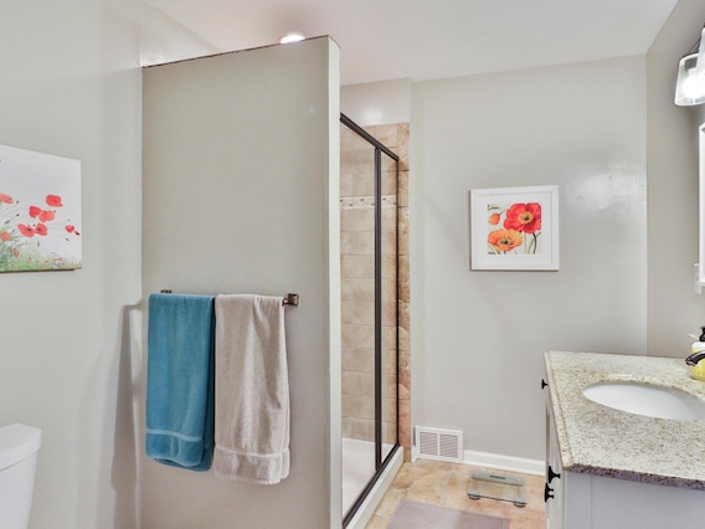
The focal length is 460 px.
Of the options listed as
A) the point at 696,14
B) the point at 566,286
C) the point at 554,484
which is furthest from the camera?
the point at 566,286

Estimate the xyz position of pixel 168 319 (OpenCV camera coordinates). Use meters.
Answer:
(-0.73, 0.22, 1.80)

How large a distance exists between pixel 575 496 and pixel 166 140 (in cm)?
186

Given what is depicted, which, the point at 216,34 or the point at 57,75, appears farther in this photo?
the point at 216,34

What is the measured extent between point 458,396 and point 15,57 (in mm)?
2744

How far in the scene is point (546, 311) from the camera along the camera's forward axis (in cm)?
275

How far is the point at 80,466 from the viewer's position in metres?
1.66

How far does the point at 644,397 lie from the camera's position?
1643 mm

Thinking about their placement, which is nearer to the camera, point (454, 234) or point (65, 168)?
point (65, 168)

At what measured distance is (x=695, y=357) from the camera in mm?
1571

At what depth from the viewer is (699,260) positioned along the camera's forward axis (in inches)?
74.5

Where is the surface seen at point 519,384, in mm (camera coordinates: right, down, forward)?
(1028, 737, 2801)

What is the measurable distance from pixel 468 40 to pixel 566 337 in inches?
69.9

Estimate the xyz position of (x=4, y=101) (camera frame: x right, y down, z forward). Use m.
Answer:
(-1.06, -0.50, 1.39)

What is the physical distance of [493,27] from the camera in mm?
2267

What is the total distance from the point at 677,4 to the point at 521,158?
988 mm

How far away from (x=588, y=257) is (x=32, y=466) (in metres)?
2.73

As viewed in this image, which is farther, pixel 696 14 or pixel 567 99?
pixel 567 99

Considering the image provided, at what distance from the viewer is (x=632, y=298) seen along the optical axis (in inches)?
102

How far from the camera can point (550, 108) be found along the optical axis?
2.72 metres

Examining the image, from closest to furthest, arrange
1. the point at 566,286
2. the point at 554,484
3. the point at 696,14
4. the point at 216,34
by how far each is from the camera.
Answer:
the point at 554,484 < the point at 696,14 < the point at 216,34 < the point at 566,286

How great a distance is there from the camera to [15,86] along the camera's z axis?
142 cm

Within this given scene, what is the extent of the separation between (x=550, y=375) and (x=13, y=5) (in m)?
2.21
